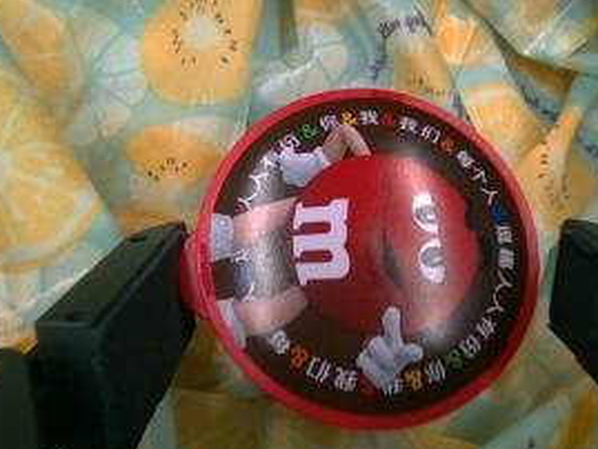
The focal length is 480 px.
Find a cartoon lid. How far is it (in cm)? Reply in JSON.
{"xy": [361, 263], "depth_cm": 9.2}
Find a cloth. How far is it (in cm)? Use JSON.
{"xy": [110, 54], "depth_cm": 15.6}
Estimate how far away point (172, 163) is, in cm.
14.7
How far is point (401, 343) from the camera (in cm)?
9.0
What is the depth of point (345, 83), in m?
0.165
